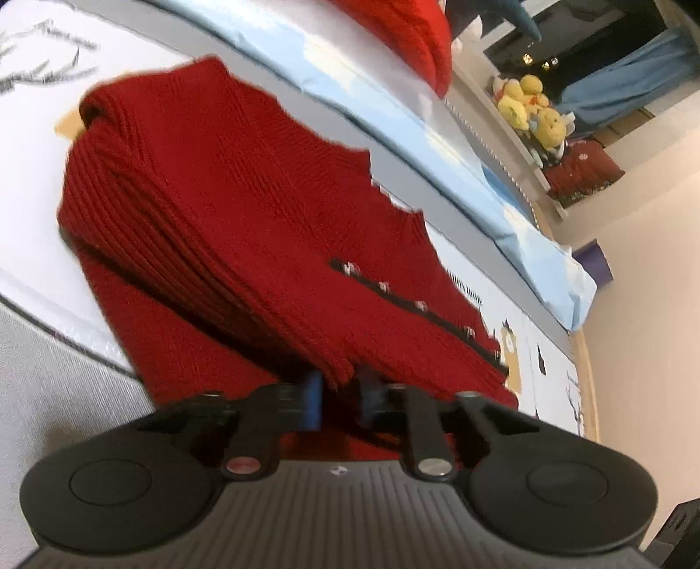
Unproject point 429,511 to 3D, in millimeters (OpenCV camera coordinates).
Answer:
(16, 39, 47)

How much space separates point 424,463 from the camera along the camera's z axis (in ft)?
0.200

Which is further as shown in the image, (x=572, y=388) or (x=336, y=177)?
(x=572, y=388)

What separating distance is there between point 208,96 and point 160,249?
0.167 meters

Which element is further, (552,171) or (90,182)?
(552,171)

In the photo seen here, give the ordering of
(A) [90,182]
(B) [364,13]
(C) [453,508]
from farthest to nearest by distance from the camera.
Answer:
(B) [364,13], (A) [90,182], (C) [453,508]

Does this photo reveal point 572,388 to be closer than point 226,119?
No

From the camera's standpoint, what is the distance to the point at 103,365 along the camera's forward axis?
0.144 meters

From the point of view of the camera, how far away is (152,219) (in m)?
0.133

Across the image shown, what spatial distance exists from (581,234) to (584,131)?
0.748m

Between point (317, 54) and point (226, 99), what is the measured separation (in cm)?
32.3

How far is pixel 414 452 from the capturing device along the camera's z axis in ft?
0.212

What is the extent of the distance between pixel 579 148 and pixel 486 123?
1.912 ft

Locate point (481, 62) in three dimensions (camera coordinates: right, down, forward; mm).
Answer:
(811, -1328, 1412)

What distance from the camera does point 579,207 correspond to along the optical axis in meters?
1.191

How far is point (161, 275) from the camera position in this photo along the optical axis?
0.459 feet

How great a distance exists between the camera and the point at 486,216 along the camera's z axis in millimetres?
596

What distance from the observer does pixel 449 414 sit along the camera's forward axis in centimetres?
9.0

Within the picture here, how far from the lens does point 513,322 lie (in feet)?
1.802

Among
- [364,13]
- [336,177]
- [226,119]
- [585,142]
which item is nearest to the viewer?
[226,119]

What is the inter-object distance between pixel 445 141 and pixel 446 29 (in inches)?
10.40

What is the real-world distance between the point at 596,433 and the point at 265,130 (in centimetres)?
105.2

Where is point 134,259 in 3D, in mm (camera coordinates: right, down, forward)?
(-102, -16, 137)
